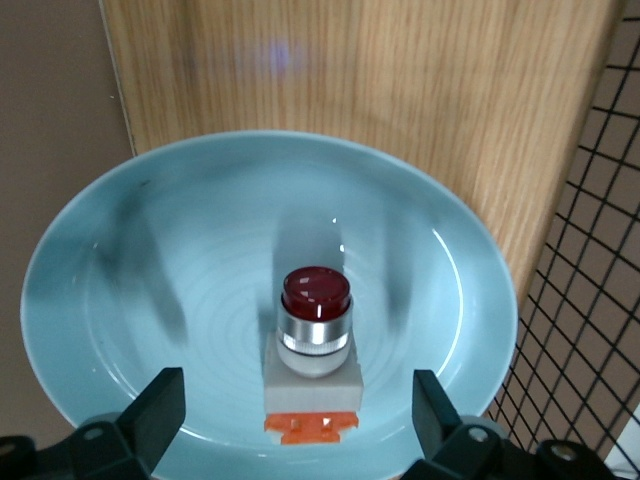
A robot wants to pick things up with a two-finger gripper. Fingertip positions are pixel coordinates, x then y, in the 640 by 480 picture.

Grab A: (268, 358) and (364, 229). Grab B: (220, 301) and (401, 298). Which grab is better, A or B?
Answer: B

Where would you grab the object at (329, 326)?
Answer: [[237, 341], [381, 338]]

